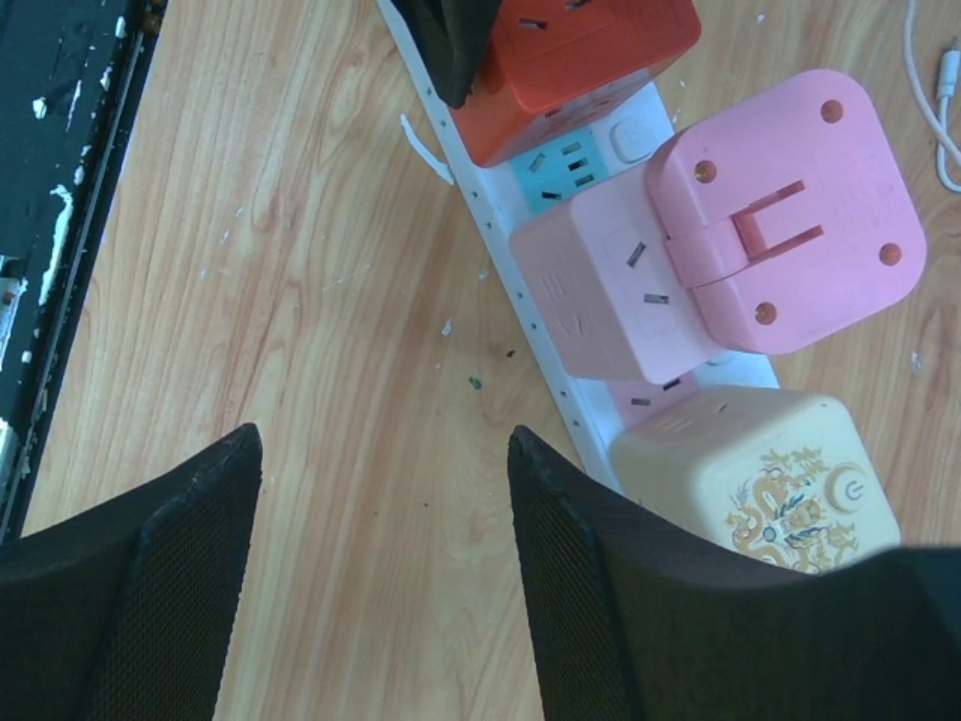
If the left half of the photo were blacked out, could you still see the white power strip?
A: yes
B: no
A
A stop to keep the orange cube adapter from being shoved away by the gripper should go on which side of the orange cube adapter, left or right, in the camera's view?
A: right
B: left
A
